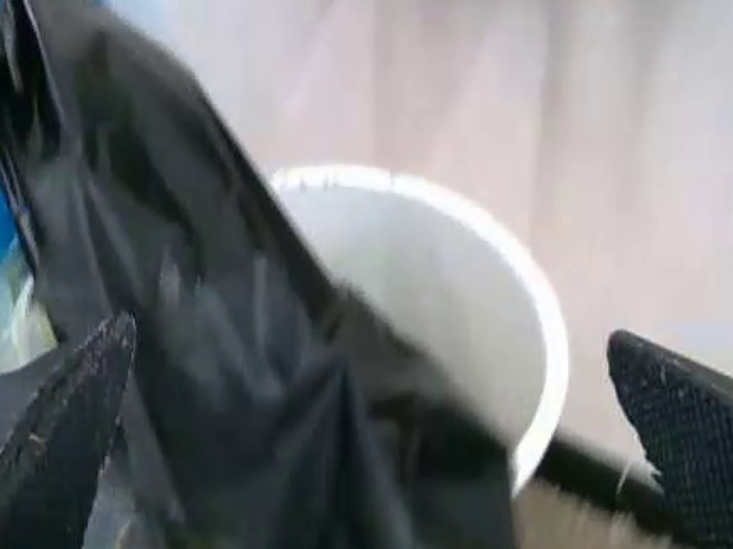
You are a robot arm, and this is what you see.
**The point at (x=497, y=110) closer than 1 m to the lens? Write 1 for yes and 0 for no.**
1

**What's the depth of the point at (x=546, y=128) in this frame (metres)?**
Looks like 0.479 m.

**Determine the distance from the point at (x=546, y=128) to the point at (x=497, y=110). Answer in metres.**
~0.041 m

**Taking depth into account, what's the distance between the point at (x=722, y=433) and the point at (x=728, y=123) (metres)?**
Approximately 0.395 m.

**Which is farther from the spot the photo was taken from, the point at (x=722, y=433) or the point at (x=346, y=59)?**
The point at (x=346, y=59) is the more distant one.

